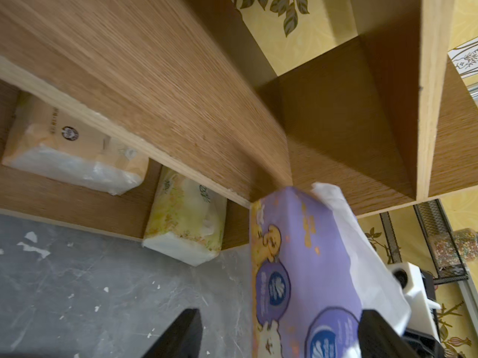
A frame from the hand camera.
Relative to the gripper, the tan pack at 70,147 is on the left.
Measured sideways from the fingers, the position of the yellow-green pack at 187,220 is ten centimetres left.
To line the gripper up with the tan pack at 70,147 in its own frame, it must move two centimetres up.
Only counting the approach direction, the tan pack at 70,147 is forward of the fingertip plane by thirteen centimetres.
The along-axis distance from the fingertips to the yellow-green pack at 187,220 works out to eighteen centimetres.
